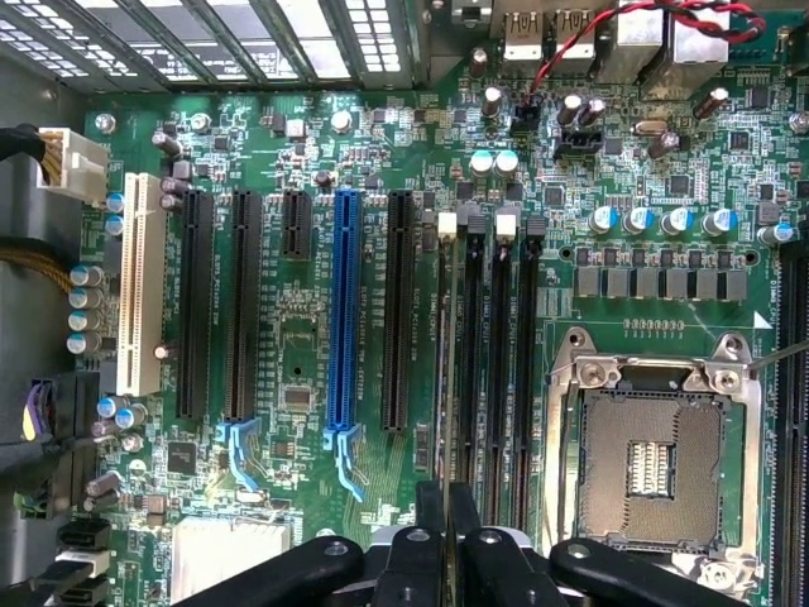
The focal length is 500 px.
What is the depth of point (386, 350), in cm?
19.1
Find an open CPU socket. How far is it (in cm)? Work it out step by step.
Location: (651, 462)
Edges: (545, 459), (758, 466)
Size in pixels = √((758 − 545)² + (466 − 459)²) = 213 px
True size ≈ 7.7 cm
Distance from the camera = focal length × true size ÷ size in pixels = 500 × 7.7 ÷ 213 = 18.1 cm
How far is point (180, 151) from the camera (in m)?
0.20
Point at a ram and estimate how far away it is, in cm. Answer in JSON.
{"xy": [446, 367], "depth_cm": 19.0}
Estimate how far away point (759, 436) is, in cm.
18.0
